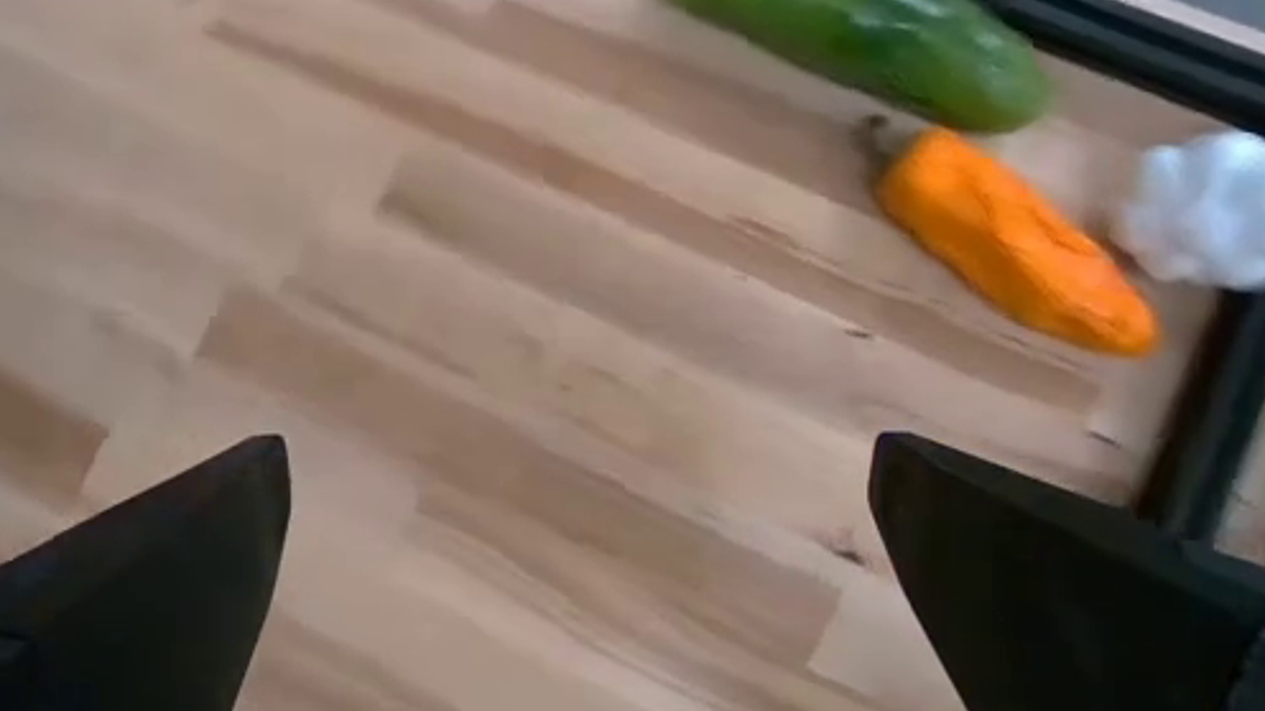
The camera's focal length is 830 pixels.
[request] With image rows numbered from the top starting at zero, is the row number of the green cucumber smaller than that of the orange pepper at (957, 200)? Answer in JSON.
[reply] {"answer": "yes"}
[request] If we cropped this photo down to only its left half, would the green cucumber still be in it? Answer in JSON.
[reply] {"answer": "no"}
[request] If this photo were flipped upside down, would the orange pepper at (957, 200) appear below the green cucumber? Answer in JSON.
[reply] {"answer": "no"}
